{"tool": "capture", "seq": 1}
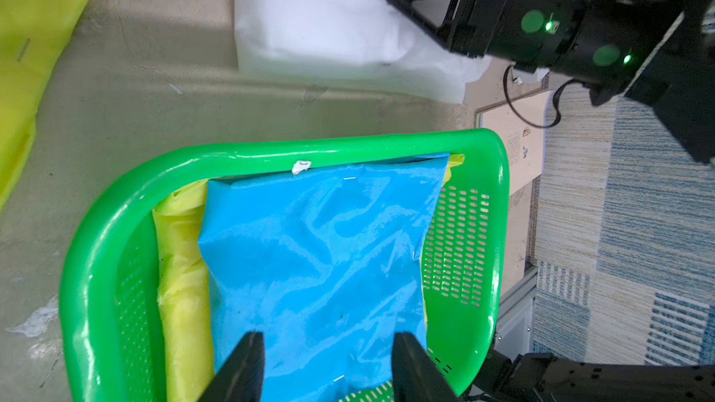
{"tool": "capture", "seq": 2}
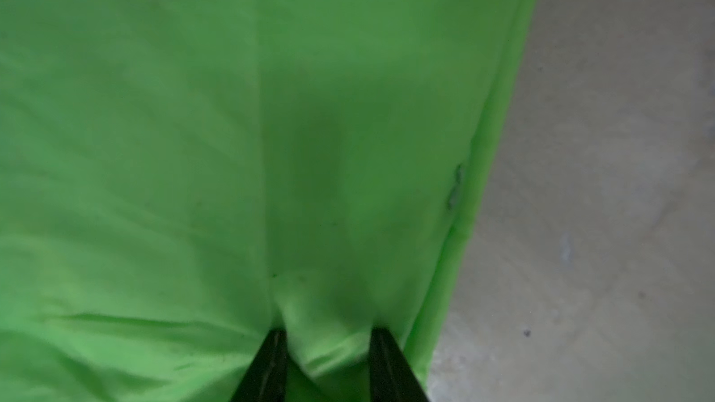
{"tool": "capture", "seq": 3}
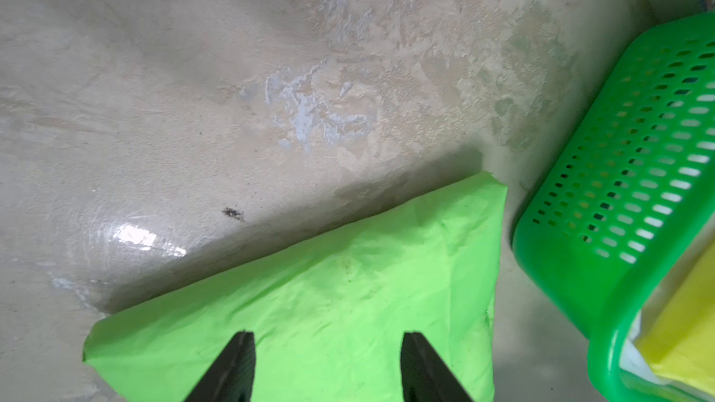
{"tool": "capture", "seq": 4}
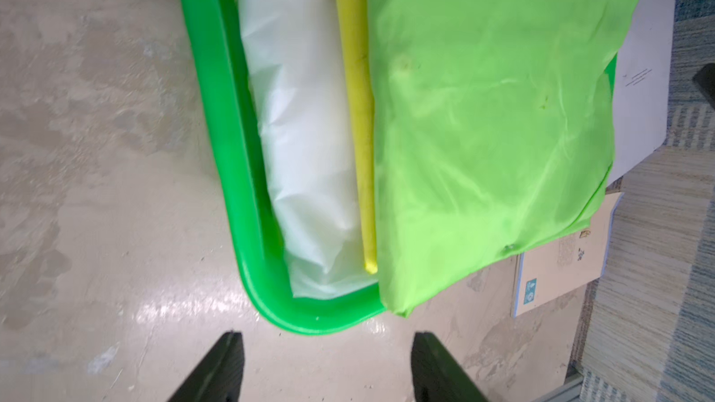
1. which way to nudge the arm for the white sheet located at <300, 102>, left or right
left
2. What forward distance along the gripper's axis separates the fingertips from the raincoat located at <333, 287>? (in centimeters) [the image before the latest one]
about 6.3 cm
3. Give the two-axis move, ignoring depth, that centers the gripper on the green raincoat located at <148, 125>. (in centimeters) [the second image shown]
left 5.0 cm, then up 6.4 cm
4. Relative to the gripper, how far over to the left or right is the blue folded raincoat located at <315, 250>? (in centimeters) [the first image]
left 1.4 cm
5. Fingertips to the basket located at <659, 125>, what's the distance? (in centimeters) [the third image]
about 23.2 cm
